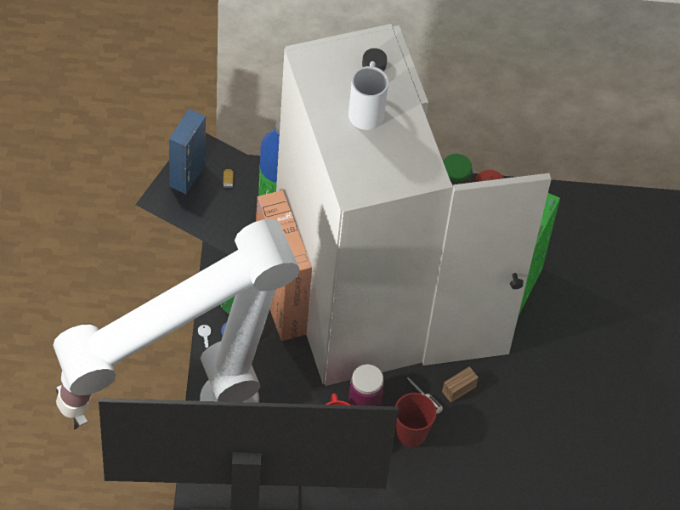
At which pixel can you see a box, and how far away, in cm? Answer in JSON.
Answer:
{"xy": [187, 151], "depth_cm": 506.6}

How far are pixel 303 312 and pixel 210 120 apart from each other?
1.57 meters

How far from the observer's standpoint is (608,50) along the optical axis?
523.9 cm

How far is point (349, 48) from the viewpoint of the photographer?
15.011ft

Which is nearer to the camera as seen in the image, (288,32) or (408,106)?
(408,106)

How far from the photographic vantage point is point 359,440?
4.54m

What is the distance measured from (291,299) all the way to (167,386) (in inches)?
47.00

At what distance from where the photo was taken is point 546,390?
5.01 meters

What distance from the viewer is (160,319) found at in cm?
447.8

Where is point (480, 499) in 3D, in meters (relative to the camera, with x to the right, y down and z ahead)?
(0.286, 0.497, 4.872)

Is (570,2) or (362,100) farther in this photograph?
(570,2)

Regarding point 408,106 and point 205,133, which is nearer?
point 408,106

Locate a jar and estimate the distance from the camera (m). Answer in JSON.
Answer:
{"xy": [366, 386], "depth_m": 4.866}

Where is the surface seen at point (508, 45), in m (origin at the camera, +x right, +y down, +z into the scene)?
(0.370, -0.459, 5.246)

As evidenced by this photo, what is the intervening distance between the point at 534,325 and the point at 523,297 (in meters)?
0.09

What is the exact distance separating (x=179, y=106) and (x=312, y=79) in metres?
1.94

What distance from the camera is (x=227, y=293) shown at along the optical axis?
4.46 meters

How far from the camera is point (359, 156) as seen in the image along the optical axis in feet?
14.61

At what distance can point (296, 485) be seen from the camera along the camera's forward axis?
4.72 m
